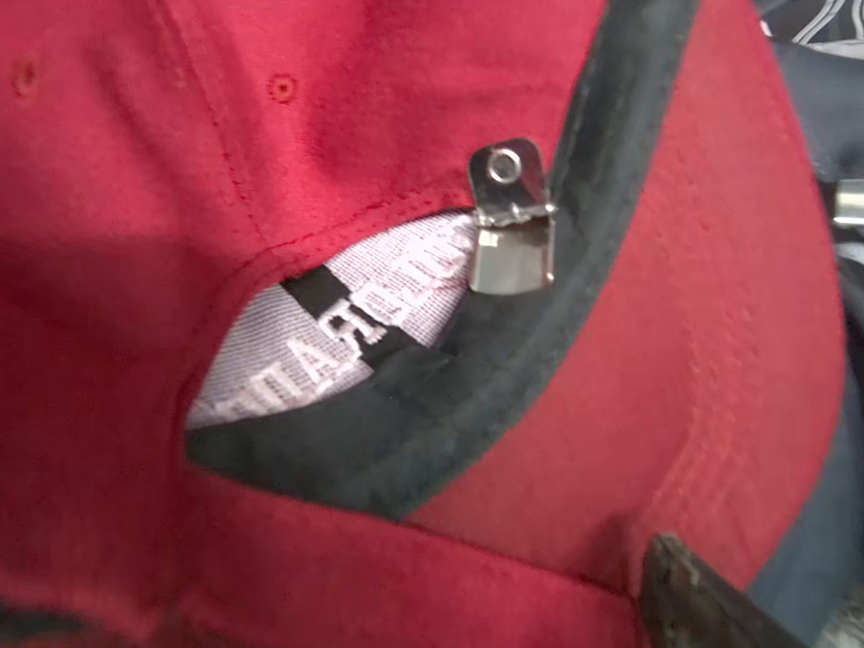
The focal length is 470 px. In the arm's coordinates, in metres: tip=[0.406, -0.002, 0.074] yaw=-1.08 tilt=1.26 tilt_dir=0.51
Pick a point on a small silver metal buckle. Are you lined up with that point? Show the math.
Small silver metal buckle: pixel (515, 211)
Spot straight below the gripper: (419, 563)
Offset right in the picture: about 0.024 m
Offset up in the picture: about 0.049 m
Picture right, in the arm's axes = (cos(yaw), sin(yaw)) = (cos(-1.08), sin(-1.08)) = (0.471, -0.882)
Picture up, in the arm's axes = (-sin(yaw), cos(yaw)) = (0.882, 0.471)
Move = offset right * picture right + offset up * picture up = 0.024 * (0.471, -0.882) + 0.049 * (0.882, 0.471) = (0.055, 0.002) m
Goal = tip + move = (0.406, -0.002) + (0.055, 0.002) = (0.461, 0.000) m
Length of the move = sqrt(0.055^2 + 0.002^2) = 0.055 m
Lined up (within 0.02 m)? 0.055 >= 0.02, so no
